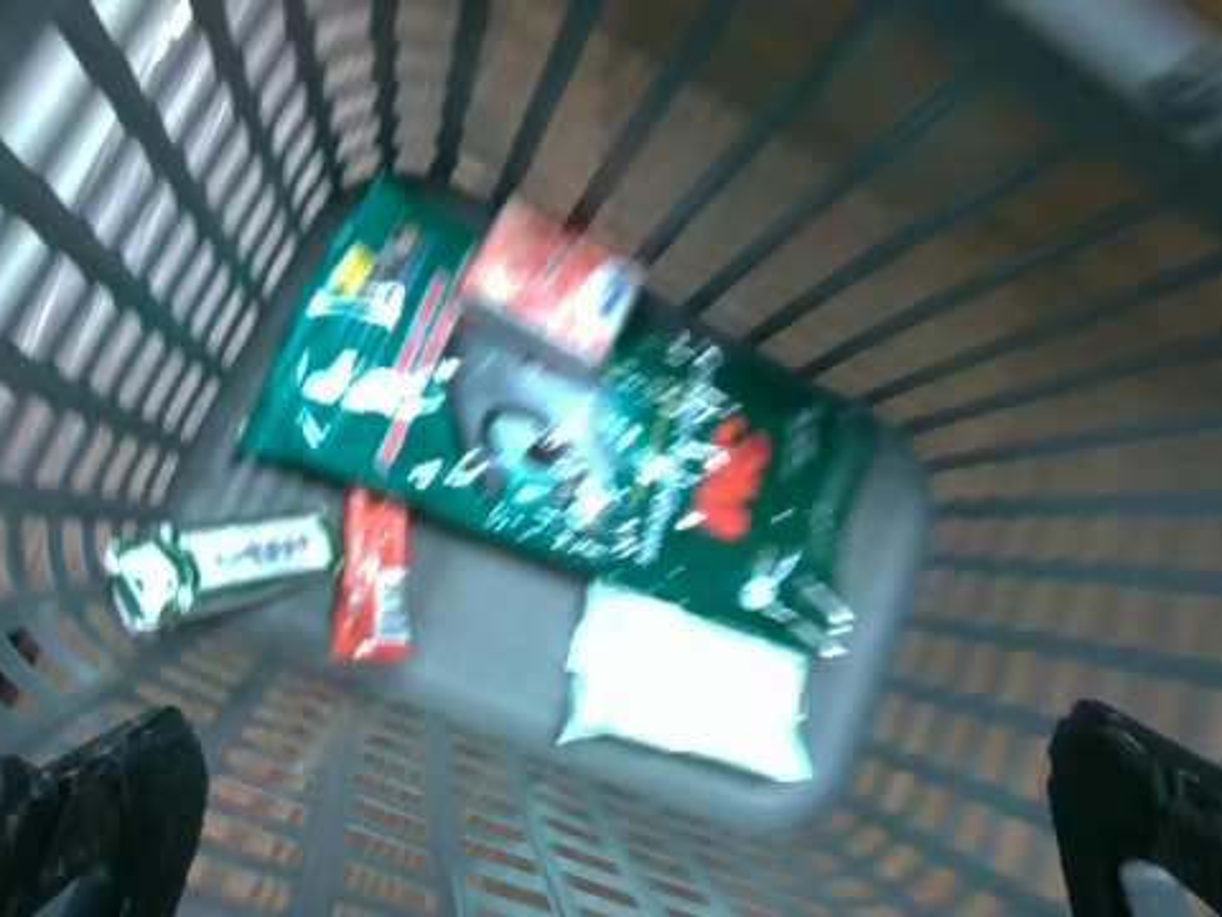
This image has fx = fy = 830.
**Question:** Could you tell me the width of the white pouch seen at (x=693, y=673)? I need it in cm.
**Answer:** Approximately 6.4cm.

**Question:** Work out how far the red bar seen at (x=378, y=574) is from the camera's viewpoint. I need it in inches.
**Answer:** The camera is 14.4in from the red bar seen at (x=378, y=574).

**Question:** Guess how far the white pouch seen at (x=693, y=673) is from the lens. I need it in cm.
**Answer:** About 40.9cm from the camera.

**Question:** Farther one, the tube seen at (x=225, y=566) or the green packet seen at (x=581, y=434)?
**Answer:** It would be the green packet.

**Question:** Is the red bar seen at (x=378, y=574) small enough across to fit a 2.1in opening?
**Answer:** yep

